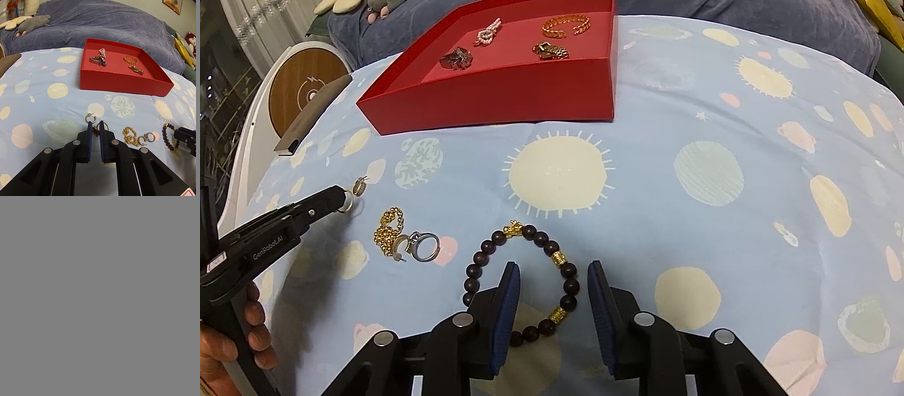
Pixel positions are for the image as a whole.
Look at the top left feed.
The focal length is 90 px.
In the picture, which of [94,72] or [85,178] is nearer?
[85,178]

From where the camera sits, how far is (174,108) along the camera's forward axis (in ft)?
0.678

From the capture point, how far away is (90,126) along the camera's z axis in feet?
0.358

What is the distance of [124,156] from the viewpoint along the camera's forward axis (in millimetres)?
58

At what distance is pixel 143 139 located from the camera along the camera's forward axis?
13.8cm

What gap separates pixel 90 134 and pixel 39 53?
14.28 inches

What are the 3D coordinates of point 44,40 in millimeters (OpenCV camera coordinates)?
(-461, -506, 602)

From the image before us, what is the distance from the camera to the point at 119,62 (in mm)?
305

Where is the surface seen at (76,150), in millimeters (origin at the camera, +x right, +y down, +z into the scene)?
(-18, 44, 68)

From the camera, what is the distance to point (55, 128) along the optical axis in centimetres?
13.0

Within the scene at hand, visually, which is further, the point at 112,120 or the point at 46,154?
the point at 112,120

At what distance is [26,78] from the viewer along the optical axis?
19.2 cm

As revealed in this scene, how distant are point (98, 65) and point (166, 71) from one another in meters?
0.370

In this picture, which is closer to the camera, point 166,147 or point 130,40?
point 166,147

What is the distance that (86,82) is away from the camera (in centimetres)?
17.8

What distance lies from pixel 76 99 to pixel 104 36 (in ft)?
2.323

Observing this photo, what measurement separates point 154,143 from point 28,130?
0.733 ft
